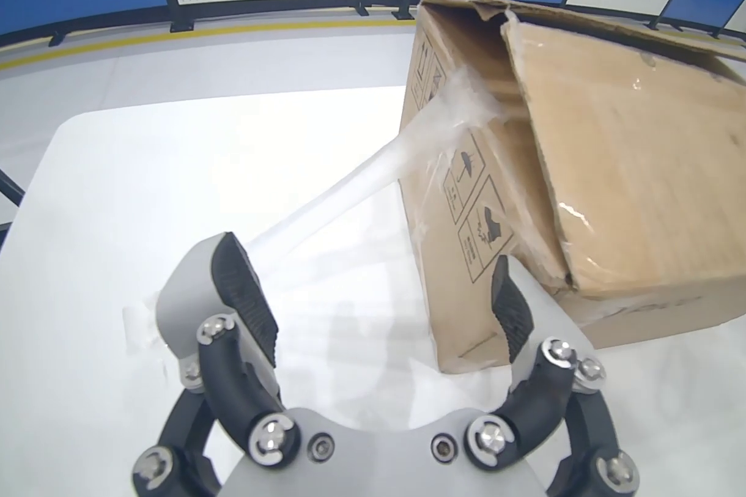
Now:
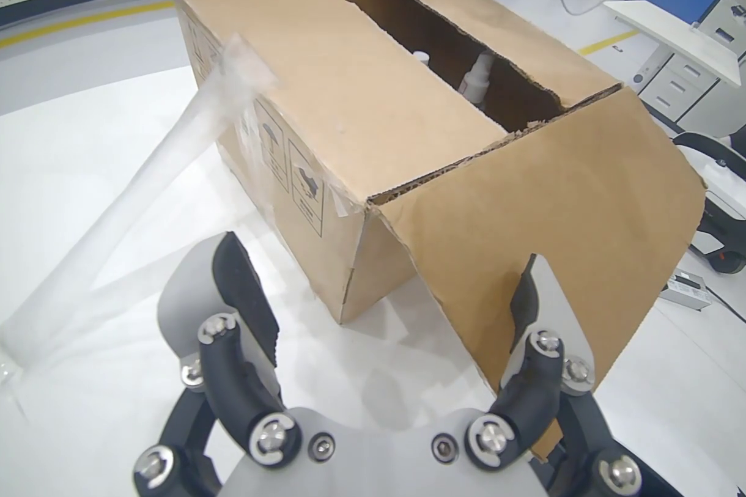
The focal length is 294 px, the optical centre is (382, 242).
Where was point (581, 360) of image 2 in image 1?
on the gripper
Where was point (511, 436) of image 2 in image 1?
on the gripper
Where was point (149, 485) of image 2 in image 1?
on the gripper
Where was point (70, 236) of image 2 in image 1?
[267, 220]
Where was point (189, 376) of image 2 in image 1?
on the gripper
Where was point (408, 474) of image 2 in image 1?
on the gripper
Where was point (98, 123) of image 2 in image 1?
[306, 125]
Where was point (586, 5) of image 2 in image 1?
out of view
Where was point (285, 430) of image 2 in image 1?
on the gripper
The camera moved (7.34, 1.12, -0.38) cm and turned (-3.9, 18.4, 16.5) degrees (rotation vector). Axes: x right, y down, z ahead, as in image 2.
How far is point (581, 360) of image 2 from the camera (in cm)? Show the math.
Same point in image 1: it moves with the camera, so can't triangulate
Depth ≈ 8.2 cm
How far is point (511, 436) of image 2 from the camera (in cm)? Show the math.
Same point in image 1: it moves with the camera, so can't triangulate
Depth ≈ 5.7 cm
